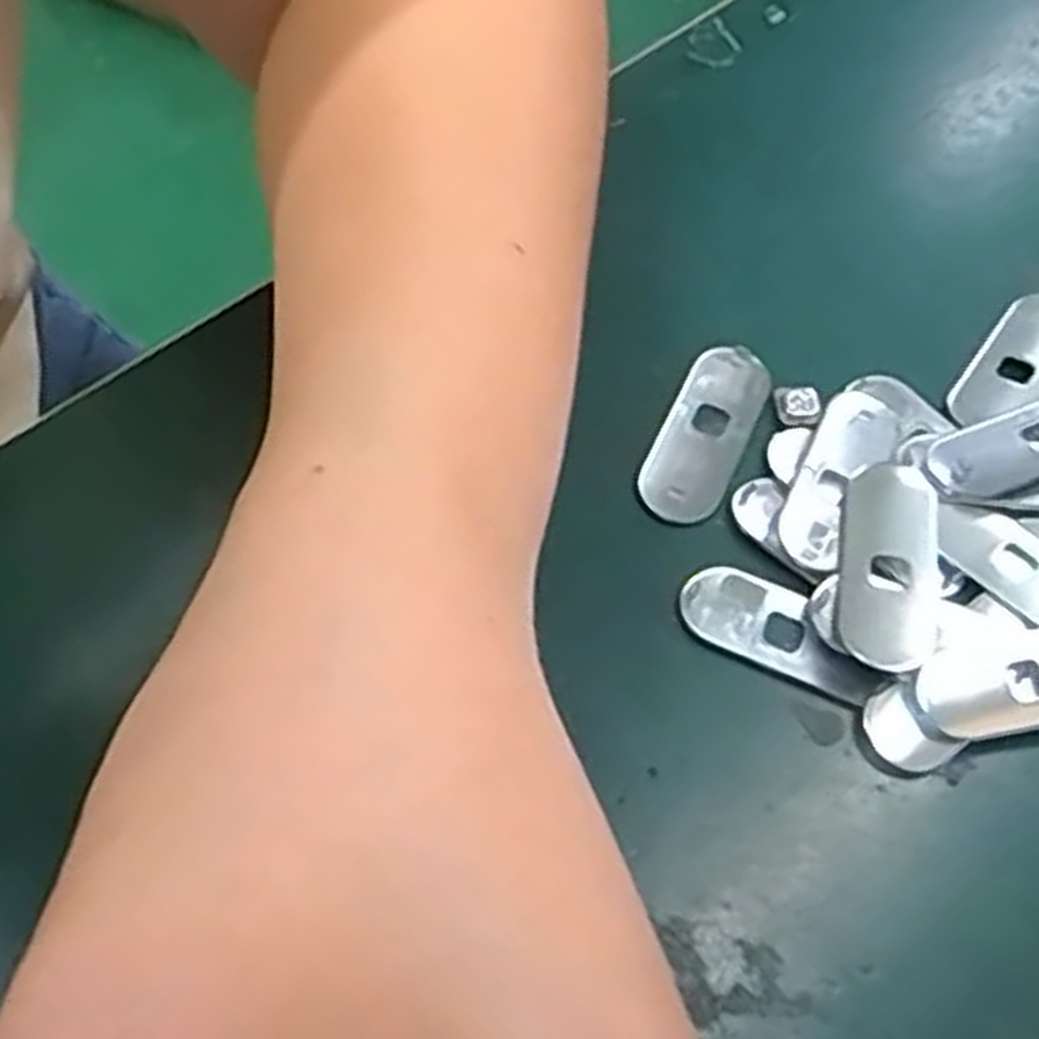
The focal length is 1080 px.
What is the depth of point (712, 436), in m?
0.246
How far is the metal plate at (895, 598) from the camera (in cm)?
22.9
